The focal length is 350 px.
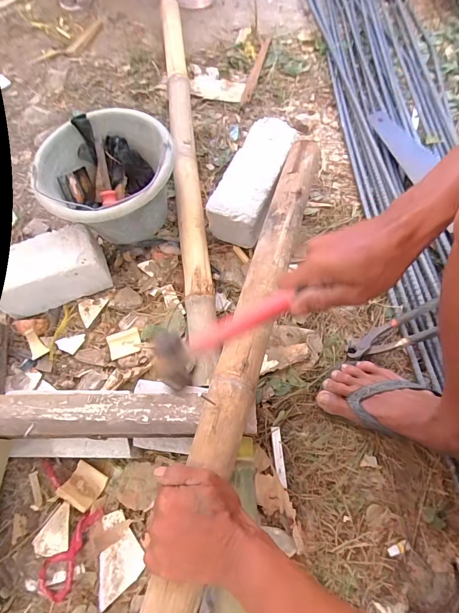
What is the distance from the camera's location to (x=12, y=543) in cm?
52.6

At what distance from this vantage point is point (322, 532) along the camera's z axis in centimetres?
50.1

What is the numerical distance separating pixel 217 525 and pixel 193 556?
37mm

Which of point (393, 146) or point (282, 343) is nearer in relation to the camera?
point (282, 343)

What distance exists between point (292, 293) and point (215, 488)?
0.756ft

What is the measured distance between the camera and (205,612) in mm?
477

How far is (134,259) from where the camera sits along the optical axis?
725 mm

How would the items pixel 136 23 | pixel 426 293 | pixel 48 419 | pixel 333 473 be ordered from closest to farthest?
pixel 48 419 → pixel 333 473 → pixel 426 293 → pixel 136 23

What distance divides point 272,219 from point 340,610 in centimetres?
49.6

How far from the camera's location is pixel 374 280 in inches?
13.08

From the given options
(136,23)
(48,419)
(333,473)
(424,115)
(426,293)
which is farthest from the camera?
(136,23)

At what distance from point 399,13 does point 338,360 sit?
1097mm

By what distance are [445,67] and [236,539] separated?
3.883ft

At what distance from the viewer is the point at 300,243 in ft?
2.301

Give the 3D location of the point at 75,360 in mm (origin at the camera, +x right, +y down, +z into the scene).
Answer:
(-290, 101, 656)

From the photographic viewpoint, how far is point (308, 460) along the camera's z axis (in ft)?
1.766

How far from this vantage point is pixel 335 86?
0.894 meters

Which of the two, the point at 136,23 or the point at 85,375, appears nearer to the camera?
the point at 85,375

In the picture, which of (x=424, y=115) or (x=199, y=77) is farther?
(x=199, y=77)

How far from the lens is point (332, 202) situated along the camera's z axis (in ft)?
2.464

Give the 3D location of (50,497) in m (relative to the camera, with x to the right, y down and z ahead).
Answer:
(-0.279, 0.298, 0.544)

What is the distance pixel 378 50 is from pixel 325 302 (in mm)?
975

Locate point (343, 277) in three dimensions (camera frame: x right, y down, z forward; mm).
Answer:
(110, -28, 337)
